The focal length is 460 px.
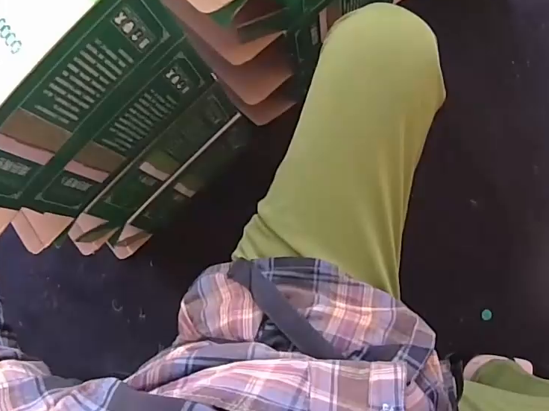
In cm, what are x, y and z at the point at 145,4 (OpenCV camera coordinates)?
(-11.3, -17.8, 36.6)

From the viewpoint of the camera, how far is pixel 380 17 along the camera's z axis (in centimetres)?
40.7

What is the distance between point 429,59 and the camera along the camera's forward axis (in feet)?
1.380

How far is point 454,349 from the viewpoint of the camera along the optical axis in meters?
0.765

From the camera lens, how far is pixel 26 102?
0.345 metres

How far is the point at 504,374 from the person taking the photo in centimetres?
60.3

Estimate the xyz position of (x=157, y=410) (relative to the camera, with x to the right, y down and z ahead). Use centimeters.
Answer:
(-5.7, 10.4, 20.8)

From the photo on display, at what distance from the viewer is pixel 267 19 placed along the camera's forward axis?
0.545 meters

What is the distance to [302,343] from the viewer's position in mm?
383

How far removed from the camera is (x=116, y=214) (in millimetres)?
671

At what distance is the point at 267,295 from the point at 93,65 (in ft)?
0.863

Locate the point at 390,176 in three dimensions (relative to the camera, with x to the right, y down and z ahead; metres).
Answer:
(0.114, -0.028, 0.442)

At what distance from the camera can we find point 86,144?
472 millimetres
